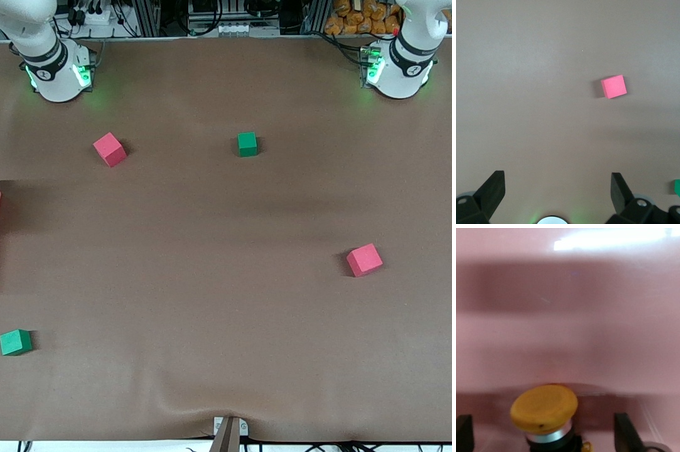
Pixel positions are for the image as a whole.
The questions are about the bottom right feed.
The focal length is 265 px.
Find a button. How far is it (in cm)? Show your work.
Pixel: (544, 408)
Endpoints: (512, 420), (577, 398)
Apparent size = √((577 - 512)² + (420 - 398)²) = 69 px
Real size ≈ 4.0 cm
Distance from the camera = focal length · real size / apparent size = 265 · 4.0 / 69 = 15.4 cm
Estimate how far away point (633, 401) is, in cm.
16.9
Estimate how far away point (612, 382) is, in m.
0.167
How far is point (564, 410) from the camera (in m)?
0.149
